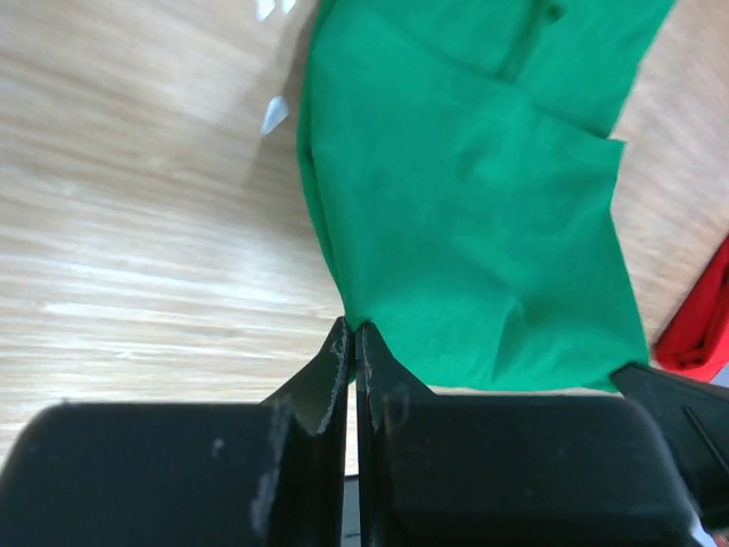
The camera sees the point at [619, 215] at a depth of 14.5 in.
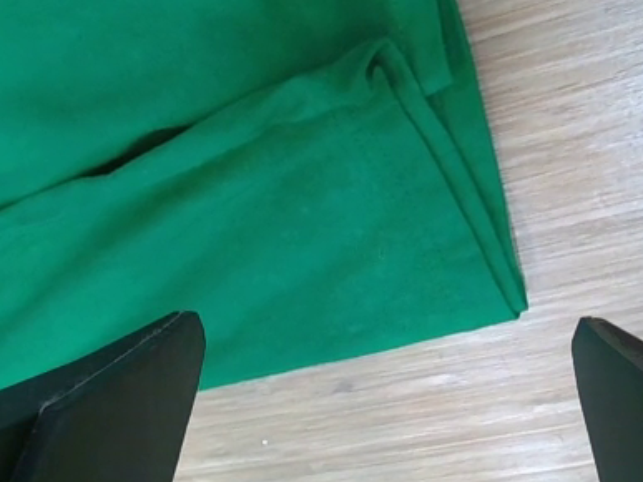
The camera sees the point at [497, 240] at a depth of 8.9 in.
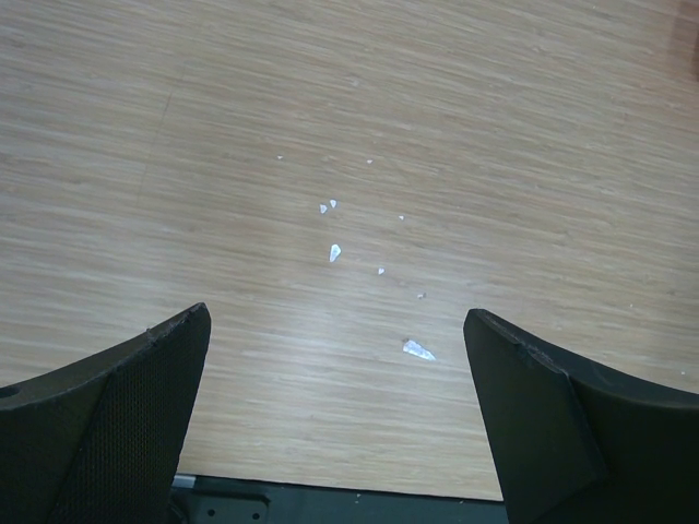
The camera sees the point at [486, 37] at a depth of 15.9 in.
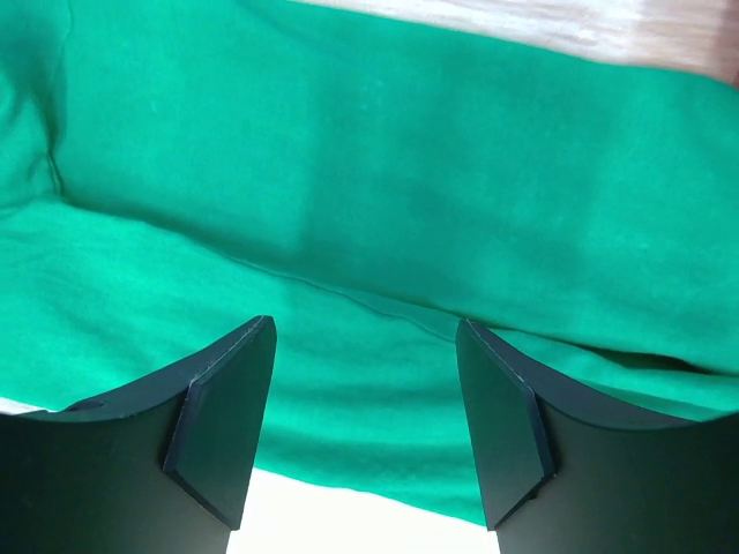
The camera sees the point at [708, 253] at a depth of 7.1 in.
